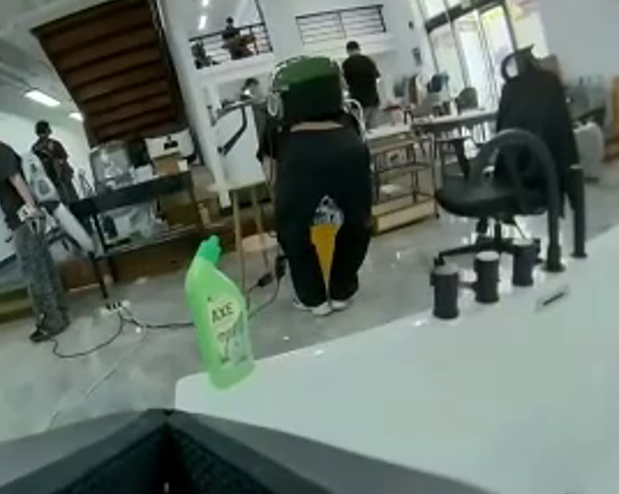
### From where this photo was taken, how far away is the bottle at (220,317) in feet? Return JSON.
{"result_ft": 1.6}

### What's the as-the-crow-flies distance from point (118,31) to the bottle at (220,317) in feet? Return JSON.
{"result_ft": 12.7}

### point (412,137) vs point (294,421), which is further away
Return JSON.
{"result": "point (412,137)"}

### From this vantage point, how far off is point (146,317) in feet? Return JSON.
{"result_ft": 6.6}

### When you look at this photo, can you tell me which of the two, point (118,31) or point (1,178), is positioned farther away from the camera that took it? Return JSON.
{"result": "point (118,31)"}

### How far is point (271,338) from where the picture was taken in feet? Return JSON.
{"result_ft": 5.6}

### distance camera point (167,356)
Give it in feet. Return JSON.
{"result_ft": 5.2}

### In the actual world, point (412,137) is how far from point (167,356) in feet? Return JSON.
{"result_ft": 8.7}

